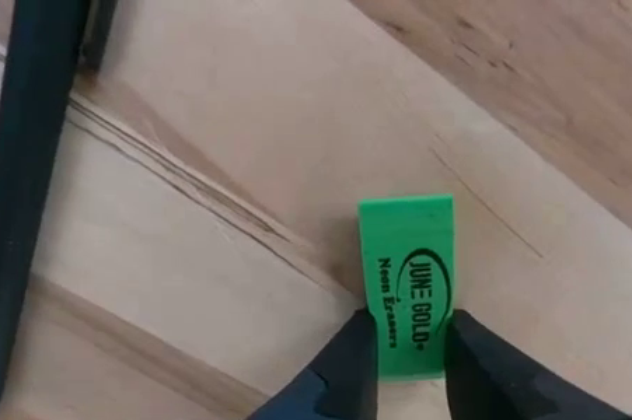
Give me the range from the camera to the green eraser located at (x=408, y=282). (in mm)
~92 millimeters
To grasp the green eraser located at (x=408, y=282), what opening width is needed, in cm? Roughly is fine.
~2 centimeters
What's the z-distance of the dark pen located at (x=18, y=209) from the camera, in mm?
~91 millimeters
